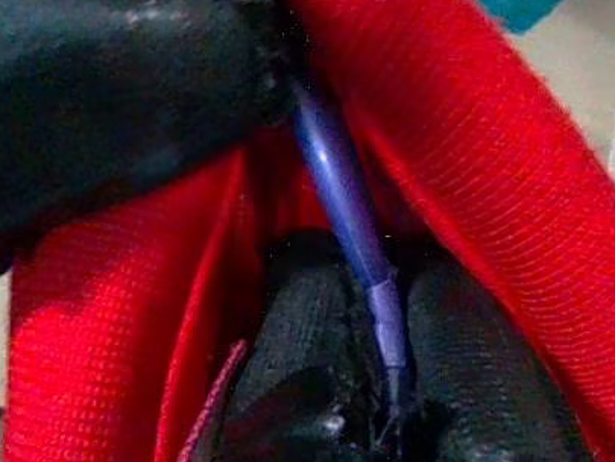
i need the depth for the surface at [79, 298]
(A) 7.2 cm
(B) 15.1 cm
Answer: (A) 7.2 cm
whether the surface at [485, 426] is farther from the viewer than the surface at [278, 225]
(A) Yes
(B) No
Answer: (B) No
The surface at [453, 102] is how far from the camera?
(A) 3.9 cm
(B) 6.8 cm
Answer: (B) 6.8 cm
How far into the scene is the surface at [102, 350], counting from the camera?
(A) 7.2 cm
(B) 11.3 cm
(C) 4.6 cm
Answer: (A) 7.2 cm
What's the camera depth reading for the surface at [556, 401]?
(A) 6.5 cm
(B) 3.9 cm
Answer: (A) 6.5 cm
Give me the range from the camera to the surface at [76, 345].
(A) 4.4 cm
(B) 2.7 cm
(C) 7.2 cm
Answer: (C) 7.2 cm
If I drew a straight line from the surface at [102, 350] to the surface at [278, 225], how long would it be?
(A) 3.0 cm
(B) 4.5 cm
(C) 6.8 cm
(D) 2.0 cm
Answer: (A) 3.0 cm
